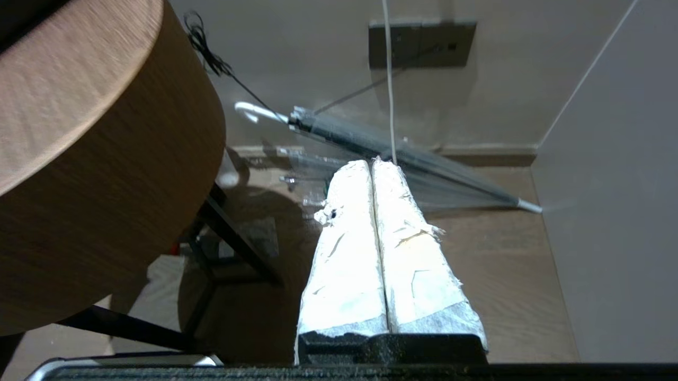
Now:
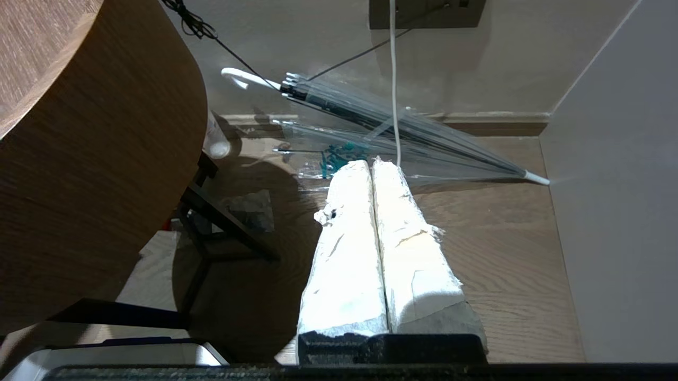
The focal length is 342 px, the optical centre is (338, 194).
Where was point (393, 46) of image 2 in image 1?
[391, 83]
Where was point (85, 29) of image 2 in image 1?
[139, 61]
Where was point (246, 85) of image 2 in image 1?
[256, 119]
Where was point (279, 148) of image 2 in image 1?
[285, 176]
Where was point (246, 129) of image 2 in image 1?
[254, 161]
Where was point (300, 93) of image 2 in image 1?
[306, 125]
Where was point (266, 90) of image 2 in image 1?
[274, 123]
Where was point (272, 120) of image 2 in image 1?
[279, 151]
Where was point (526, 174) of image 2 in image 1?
[519, 202]
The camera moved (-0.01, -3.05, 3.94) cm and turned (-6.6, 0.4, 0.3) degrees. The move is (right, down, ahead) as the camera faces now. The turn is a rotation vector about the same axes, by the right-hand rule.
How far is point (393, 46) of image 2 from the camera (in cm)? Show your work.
In image 1: (391, 83)
Lens distortion: small
Corrected for the turn = (391, 83) rotated by (6.6, -0.4, -0.3) degrees = (390, 37)
Shift in y = 37 − 46 = -9 px, too small to triangulate
Depth by eye ≈ 59.2 cm
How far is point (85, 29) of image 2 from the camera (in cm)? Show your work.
In image 1: (139, 61)
Lens distortion: small
Corrected for the turn = (139, 61) rotated by (6.6, -0.4, -0.3) degrees = (124, 14)
Shift in x = 124 − 85 = 39 px
Pixels from centre = 124 − 338 = -214 px
Depth = (focal length × move right − pixels from centre × move ahead) / shift = (342 × (-0.01) − (-214) × 3.94) / 39 = (-3.42 − (-843.16)) / 39 = 839.74 / 39 = 21.5 cm
